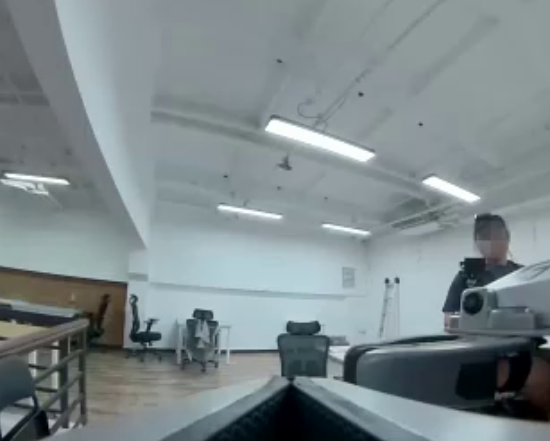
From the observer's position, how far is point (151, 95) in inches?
113.13

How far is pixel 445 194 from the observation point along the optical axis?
4.665 m

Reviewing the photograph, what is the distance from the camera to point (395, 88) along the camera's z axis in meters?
2.802

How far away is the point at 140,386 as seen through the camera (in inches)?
116.53

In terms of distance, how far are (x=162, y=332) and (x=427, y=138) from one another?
5.939 m

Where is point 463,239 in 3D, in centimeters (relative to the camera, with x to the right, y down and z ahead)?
(364.5, 31.0, 453.6)

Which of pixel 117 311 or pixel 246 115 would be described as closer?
pixel 246 115

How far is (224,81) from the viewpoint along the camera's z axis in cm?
289.4

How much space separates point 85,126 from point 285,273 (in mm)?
5413

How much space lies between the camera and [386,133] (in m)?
3.554

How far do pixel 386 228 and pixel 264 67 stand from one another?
4.429m

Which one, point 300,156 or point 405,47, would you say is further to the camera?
point 300,156

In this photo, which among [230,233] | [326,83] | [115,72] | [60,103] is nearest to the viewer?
[60,103]

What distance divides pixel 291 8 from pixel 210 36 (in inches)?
32.02

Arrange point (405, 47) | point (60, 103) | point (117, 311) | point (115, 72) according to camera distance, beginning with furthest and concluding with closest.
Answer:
point (117, 311) > point (405, 47) > point (115, 72) > point (60, 103)

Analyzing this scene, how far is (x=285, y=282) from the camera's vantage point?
6223 millimetres

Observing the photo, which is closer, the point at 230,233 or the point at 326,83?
the point at 326,83

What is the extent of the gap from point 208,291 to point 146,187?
106.43 inches

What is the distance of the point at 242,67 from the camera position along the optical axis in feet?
8.854

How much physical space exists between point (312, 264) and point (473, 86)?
503.6 centimetres

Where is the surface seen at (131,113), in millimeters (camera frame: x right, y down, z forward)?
(-1295, -981, 2230)

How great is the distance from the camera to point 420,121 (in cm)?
321.6

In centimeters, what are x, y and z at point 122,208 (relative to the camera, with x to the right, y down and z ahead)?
(-168.7, -15.0, 277.9)
